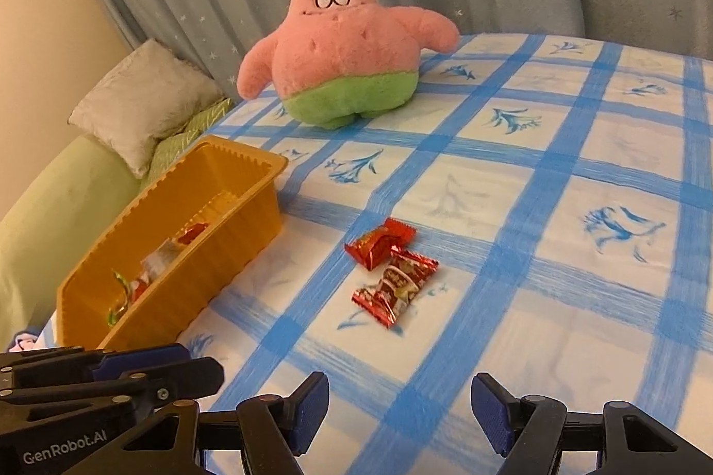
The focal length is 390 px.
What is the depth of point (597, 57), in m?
0.379
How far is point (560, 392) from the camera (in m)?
0.181
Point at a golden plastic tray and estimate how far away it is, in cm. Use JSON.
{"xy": [220, 184], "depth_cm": 41.5}
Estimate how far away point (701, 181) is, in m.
0.223
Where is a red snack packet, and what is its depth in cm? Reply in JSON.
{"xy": [372, 247], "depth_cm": 26.3}
